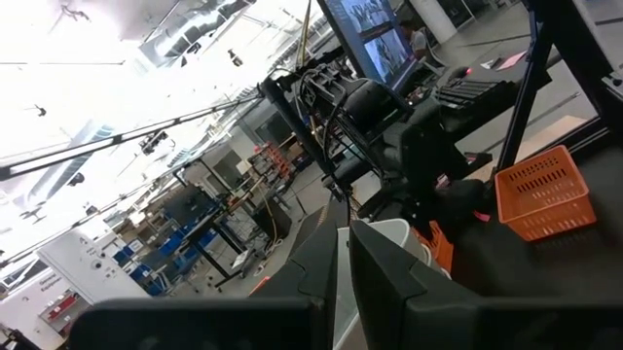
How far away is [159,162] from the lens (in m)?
4.935

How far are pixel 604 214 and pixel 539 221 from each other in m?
0.076

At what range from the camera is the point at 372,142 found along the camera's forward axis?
0.418 meters

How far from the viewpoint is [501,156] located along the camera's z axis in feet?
1.903

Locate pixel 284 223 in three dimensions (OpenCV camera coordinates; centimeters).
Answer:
(-42.3, 64.4, 451.1)

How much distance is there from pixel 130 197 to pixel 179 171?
821 mm

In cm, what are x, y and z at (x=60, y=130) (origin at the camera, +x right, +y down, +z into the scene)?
(-300.1, -56.0, 369.2)

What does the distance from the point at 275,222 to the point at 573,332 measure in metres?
4.484

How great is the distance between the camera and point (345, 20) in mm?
854

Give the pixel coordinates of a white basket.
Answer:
[404,235]

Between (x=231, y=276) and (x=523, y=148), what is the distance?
417.3 centimetres

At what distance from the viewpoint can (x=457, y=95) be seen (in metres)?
0.999

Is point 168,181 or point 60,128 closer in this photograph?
point 60,128

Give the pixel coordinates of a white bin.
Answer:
(342, 255)

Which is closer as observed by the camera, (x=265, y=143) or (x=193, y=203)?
(x=193, y=203)

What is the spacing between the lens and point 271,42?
4955 mm

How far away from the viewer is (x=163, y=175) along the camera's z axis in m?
4.954

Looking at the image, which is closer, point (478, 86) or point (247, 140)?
point (478, 86)

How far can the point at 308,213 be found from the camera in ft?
14.554
